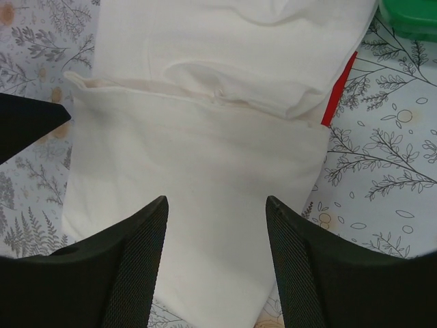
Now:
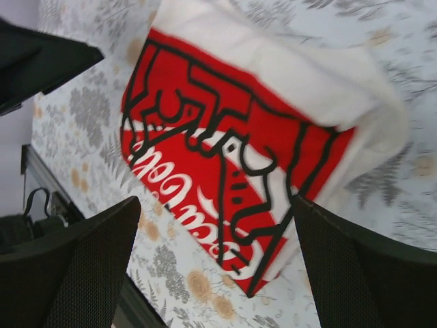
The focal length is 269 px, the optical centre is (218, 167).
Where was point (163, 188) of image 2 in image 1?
hidden
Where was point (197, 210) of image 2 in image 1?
hidden
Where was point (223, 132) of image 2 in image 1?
hidden
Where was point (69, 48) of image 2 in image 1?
moved
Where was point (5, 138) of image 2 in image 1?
out of view
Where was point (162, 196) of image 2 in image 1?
hidden
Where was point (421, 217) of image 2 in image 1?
hidden
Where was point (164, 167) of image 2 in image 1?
hidden
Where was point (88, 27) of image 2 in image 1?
out of view
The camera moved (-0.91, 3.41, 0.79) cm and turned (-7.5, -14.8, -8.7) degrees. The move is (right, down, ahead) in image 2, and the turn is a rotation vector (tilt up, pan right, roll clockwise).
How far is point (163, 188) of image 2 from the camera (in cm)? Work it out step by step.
Same point in image 1: hidden, so can't triangulate
Depth by eye ≈ 29.7 cm
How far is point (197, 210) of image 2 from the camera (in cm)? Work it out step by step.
Same point in image 1: hidden, so can't triangulate
Depth by eye ≈ 26.3 cm
